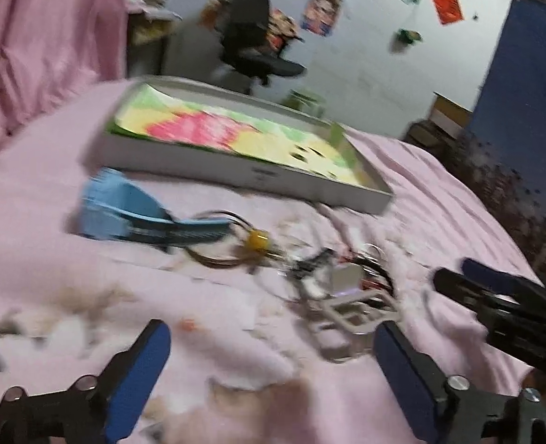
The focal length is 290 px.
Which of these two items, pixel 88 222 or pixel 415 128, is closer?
pixel 88 222

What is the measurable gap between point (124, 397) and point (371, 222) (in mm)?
292

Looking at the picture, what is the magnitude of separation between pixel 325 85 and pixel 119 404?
247.3 cm

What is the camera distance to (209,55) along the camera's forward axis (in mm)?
1865

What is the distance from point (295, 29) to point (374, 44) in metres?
0.68

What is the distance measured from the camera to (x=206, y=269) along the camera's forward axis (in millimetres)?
188

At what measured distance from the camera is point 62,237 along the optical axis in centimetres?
15.7

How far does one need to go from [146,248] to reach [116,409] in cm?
12.9

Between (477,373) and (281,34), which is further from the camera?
(281,34)

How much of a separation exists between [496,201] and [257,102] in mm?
1176

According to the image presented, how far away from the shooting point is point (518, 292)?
17.1cm

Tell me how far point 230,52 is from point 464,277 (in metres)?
1.82

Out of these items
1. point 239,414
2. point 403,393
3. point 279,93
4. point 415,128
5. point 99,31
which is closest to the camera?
point 403,393

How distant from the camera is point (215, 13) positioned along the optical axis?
5.448 feet

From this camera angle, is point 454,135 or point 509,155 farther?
point 454,135

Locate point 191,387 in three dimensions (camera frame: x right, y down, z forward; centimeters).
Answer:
(-3.7, 7.5, 11.3)

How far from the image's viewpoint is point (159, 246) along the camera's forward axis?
183mm

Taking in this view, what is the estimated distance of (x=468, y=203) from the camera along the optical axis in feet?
1.89

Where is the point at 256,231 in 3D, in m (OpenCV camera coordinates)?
(-0.012, 0.007, 0.212)

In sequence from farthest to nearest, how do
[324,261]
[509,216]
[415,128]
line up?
[415,128] > [509,216] > [324,261]

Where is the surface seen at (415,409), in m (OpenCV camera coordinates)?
(0.043, 0.054, 0.065)

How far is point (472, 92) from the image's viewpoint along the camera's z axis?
2.32 m

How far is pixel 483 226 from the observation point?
484 mm
